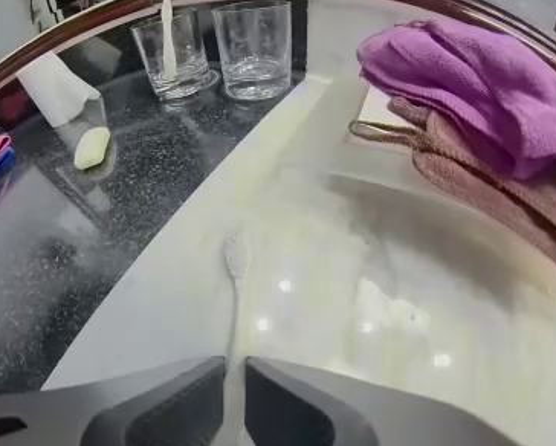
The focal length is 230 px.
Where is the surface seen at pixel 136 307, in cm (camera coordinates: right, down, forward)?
(-8.1, 5.0, 11.2)

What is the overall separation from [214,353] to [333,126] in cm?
20.7

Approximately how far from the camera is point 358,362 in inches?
4.03

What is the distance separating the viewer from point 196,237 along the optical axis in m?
0.140

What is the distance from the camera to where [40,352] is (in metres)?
0.087

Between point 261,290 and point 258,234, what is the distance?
36 millimetres

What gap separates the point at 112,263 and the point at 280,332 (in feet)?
0.384

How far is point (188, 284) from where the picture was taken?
0.401 feet

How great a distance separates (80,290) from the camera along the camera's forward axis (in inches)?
4.50

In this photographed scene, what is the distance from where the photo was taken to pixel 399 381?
0.318 feet

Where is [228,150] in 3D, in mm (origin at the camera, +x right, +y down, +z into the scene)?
(-41, -62, 188)

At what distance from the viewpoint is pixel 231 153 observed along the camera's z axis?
186mm

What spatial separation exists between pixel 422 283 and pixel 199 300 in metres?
0.130

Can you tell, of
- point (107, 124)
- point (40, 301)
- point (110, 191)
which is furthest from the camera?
point (107, 124)

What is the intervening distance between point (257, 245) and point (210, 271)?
32 millimetres

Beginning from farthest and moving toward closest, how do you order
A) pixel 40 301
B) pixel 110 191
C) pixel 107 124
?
1. pixel 107 124
2. pixel 110 191
3. pixel 40 301

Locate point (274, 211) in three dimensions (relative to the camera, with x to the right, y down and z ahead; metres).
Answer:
(-0.002, -0.008, 0.152)

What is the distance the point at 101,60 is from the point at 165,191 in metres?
0.344

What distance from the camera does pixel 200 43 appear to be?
22.2 cm

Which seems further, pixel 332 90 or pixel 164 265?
pixel 332 90

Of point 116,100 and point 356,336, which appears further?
point 116,100

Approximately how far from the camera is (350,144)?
0.124 metres

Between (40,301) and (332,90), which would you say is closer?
(40,301)
